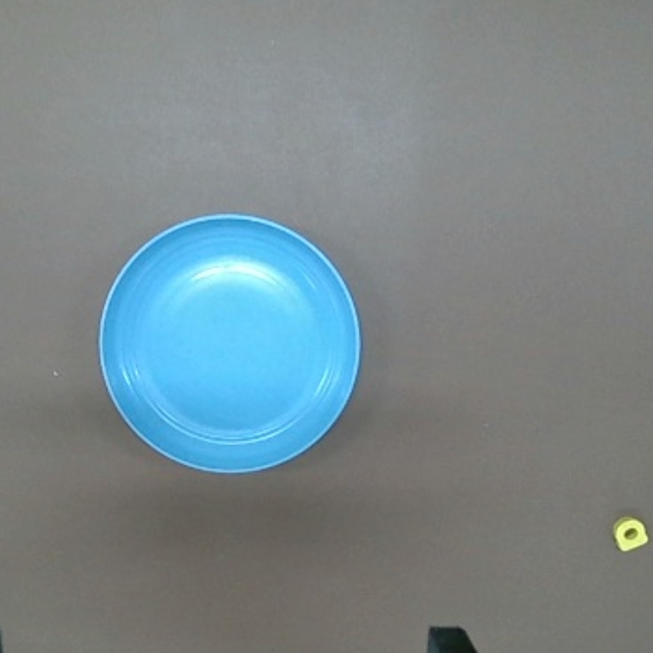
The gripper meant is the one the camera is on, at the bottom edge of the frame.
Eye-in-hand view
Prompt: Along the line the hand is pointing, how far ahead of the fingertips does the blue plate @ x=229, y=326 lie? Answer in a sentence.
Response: For the fingertips to be even with the blue plate @ x=229, y=326, the arm must advance 0.402 metres.

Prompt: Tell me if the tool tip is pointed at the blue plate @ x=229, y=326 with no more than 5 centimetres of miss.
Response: no

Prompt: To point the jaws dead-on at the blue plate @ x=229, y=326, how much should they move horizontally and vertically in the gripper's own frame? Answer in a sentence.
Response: It's 0.016 metres to the left and 0.062 metres up in the gripper's frame.

